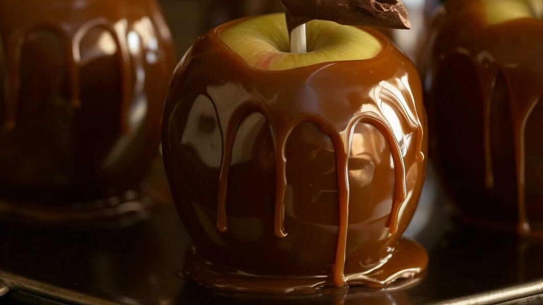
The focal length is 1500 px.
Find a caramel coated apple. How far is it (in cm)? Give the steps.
Pixel: (296, 158)
Edge pixels: (251, 17), (338, 284)
Size in pixels = √((338 - 251)² + (284 - 17)²) = 281 px
Physical size ≈ 8.4 cm
Depth = focal length · physical size / size in pixels = 1500 · 8.4 / 281 = 44.8 cm
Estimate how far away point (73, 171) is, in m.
0.51
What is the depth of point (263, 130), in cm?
43.9
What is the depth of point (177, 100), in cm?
45.8
